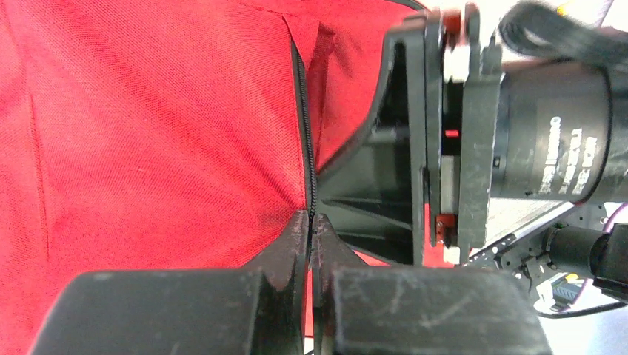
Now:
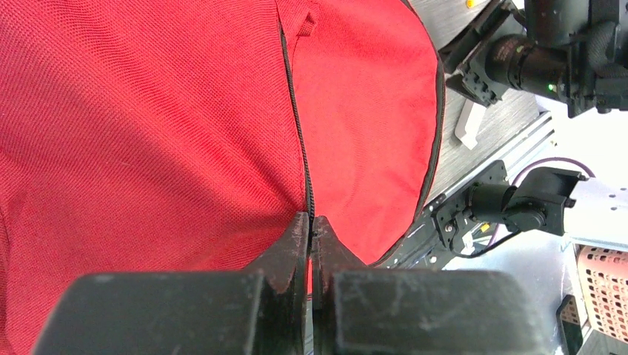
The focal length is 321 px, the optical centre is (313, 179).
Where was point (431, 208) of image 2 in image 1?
[495, 249]
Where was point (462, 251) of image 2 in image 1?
[536, 303]
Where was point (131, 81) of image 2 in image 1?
[112, 148]
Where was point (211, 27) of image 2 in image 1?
[185, 95]
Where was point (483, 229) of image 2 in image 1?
[569, 279]
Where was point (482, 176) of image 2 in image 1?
[568, 216]
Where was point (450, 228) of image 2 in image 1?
[519, 276]
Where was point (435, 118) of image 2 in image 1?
hidden
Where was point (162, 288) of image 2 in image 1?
on the gripper
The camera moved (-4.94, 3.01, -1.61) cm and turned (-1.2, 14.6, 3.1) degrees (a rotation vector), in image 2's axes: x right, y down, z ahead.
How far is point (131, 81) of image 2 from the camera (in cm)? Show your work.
In image 1: (112, 148)
Lens distortion: small
Corrected for the turn = (112, 148) rotated by (1.2, -14.6, -3.1) degrees = (-30, 149)
Parallax in x = -30 - 131 = -161 px
Pixels from centre = -30 - 313 = -343 px
Depth = (focal length * move right - pixels from centre * move ahead) / parallax = (321 * (-4.94) - (-343) * (-1.61)) / (-161) = (-1585.74 - 552.23) / (-161) = -2137.97 / (-161) = 13.3 cm
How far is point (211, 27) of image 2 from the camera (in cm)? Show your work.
In image 1: (185, 95)
Lens distortion: small
Corrected for the turn = (185, 95) rotated by (1.2, -14.6, -3.1) degrees = (70, 85)
Parallax in x = 70 - 211 = -141 px
Pixels from centre = 70 - 313 = -243 px
Depth = (focal length * move right - pixels from centre * move ahead) / parallax = (321 * (-4.94) - (-243) * (-1.61)) / (-141) = (-1585.74 - 391.23) / (-141) = -1976.97 / (-141) = 14.0 cm
